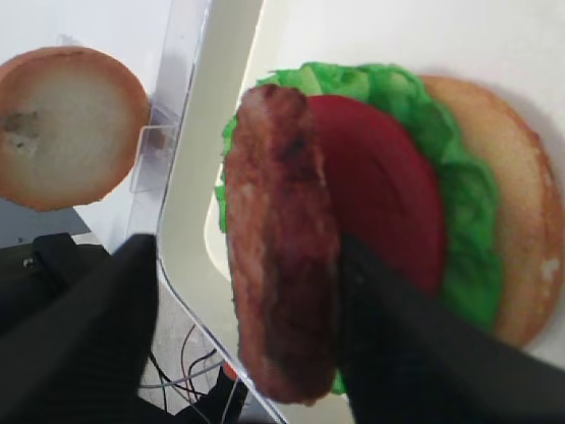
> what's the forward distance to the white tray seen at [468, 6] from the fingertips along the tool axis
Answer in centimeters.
6.3cm.
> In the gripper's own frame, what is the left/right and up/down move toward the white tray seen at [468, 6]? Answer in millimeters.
74mm right, 56mm up.
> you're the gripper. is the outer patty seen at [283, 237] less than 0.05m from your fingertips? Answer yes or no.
Yes.
